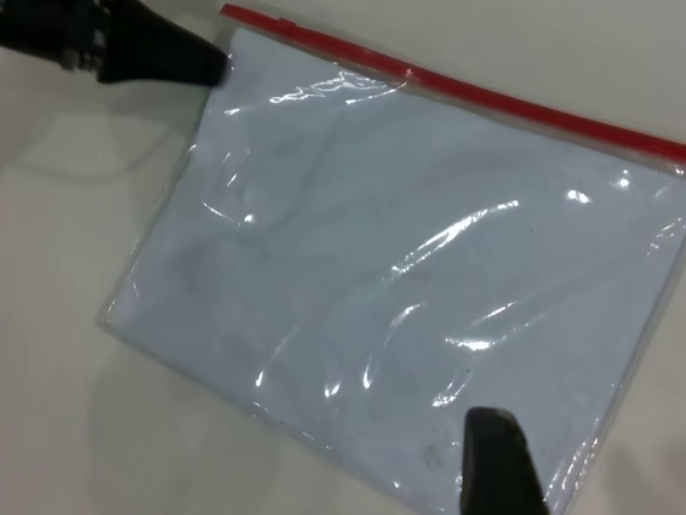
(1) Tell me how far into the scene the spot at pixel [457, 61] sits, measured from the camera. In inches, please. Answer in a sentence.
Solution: The distance between the lens and the spot at pixel [457, 61] is 17.5 in.
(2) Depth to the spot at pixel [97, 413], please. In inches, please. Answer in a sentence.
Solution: The distance between the lens and the spot at pixel [97, 413] is 18.6 in.
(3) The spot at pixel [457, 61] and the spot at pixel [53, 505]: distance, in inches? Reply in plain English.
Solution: Straight-line distance, the spot at pixel [457, 61] to the spot at pixel [53, 505]: 14.6 in.
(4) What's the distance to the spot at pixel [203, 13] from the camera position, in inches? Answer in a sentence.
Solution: From the lens, the spot at pixel [203, 13] is about 20.6 in away.
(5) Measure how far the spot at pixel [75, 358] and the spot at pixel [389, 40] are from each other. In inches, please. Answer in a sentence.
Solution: Between the spot at pixel [75, 358] and the spot at pixel [389, 40], the distance is 11.4 in.
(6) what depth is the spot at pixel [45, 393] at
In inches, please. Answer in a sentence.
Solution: The camera sees the spot at pixel [45, 393] at a depth of 19.3 in.
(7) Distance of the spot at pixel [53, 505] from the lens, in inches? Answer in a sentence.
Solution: The camera is separated from the spot at pixel [53, 505] by 18.3 in.
